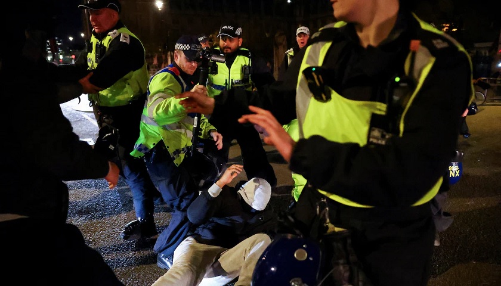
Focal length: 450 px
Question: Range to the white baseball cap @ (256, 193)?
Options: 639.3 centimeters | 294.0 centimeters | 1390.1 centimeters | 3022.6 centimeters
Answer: 294.0 centimeters

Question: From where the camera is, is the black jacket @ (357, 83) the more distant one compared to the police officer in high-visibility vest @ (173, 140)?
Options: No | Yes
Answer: No

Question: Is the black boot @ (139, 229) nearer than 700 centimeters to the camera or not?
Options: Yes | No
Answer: Yes

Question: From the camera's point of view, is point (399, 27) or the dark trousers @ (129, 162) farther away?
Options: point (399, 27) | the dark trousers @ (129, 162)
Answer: the dark trousers @ (129, 162)

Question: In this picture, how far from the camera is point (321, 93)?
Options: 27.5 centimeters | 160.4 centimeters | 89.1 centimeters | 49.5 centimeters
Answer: 160.4 centimeters

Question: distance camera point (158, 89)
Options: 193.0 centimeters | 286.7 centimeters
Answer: 286.7 centimeters

